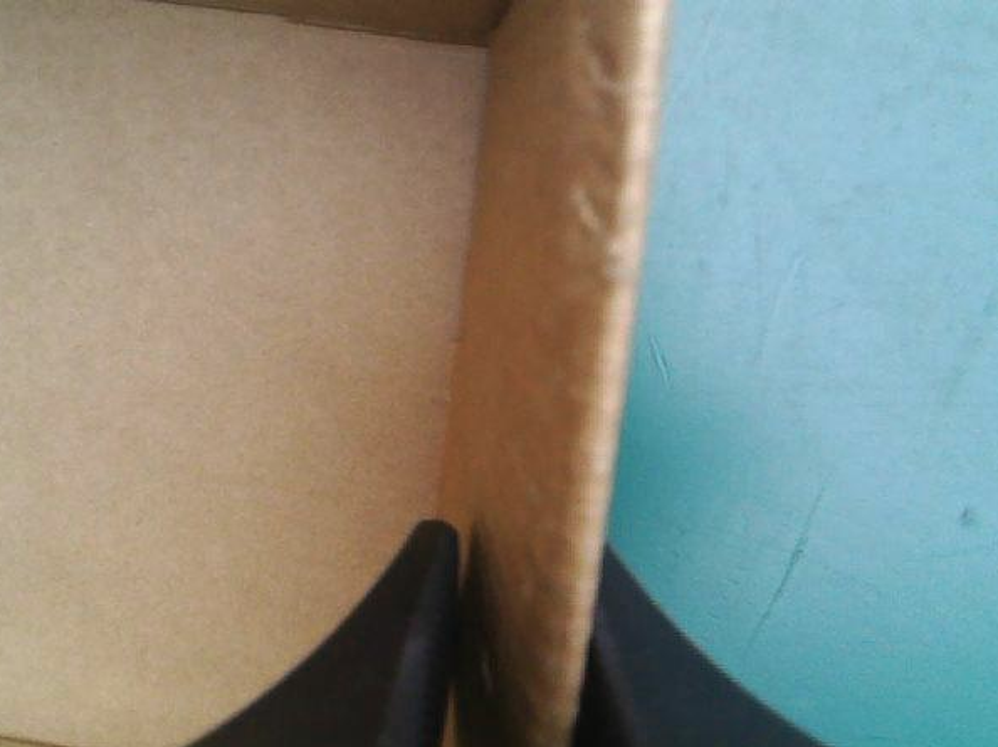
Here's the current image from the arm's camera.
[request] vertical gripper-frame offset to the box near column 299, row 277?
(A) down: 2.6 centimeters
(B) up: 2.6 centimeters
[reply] B
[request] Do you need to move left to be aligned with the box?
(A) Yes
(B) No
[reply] A
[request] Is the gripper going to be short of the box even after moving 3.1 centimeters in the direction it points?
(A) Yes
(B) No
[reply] A
